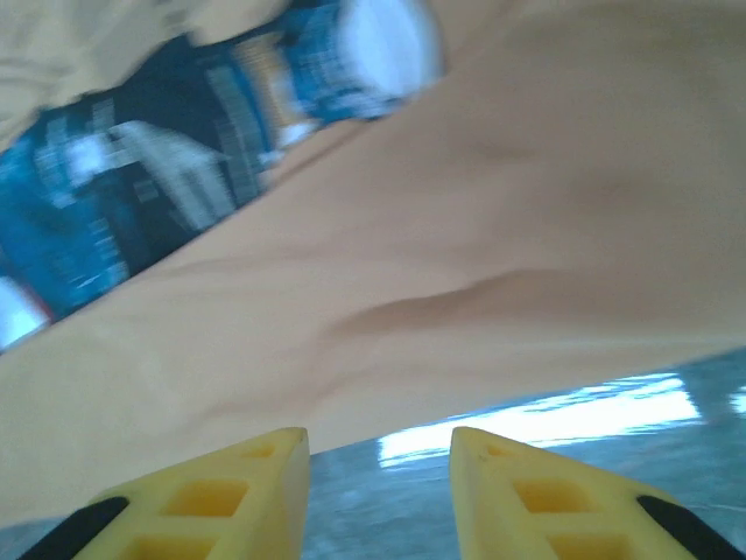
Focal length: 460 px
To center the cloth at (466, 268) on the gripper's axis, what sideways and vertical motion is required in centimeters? 2.9 cm right, 0.9 cm up
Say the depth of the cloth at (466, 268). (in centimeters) 14.9 cm
